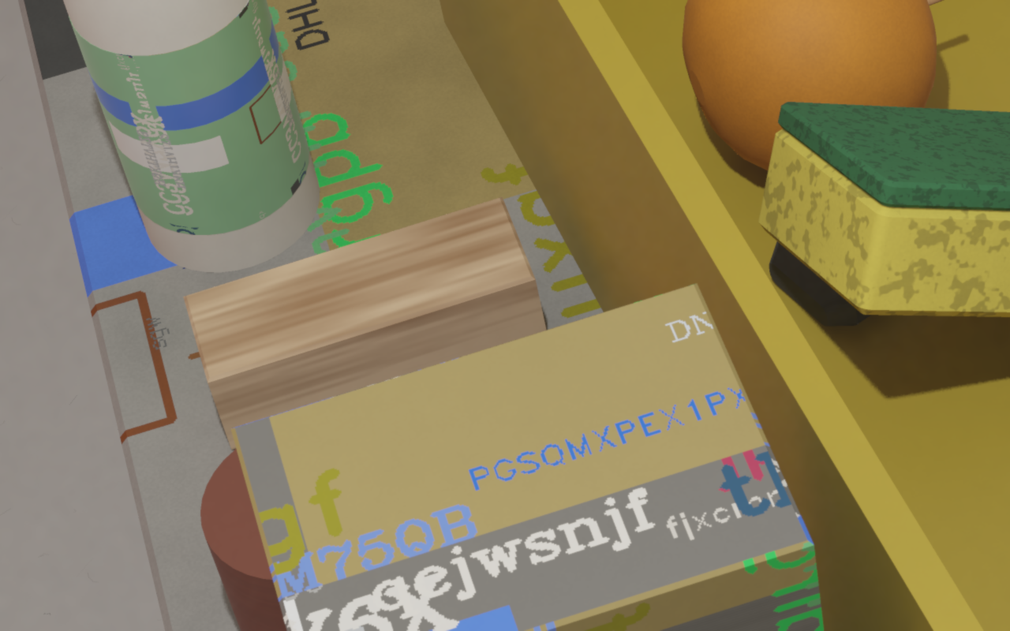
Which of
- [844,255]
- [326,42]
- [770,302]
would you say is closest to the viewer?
[770,302]

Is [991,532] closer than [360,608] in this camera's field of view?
No

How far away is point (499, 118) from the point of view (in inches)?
30.94

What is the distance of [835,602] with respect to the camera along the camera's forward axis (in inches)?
23.31

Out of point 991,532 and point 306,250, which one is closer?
point 991,532

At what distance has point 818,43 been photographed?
2.312ft

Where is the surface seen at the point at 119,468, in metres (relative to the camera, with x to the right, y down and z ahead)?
(-0.219, 0.087, 1.634)

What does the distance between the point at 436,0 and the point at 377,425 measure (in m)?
0.33

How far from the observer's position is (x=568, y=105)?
67.7 cm

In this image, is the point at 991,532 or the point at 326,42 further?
the point at 326,42

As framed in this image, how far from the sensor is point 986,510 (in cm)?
67.6

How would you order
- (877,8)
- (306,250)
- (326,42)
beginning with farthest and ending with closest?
(326,42)
(306,250)
(877,8)

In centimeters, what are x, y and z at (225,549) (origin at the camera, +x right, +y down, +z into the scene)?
(-6.3, 5.3, 64.8)

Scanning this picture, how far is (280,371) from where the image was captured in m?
0.71

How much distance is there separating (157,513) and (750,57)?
18.6 cm

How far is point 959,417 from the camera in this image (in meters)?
0.69

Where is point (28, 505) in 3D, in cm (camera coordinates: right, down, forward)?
(-26.9, 10.8, 162.6)

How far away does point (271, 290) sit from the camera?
72.2 centimetres

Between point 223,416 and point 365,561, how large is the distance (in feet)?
0.73

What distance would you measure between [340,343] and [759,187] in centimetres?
12.4

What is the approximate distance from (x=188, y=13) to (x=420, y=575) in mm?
244

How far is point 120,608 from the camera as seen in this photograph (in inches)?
61.77

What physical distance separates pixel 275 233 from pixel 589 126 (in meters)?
0.13
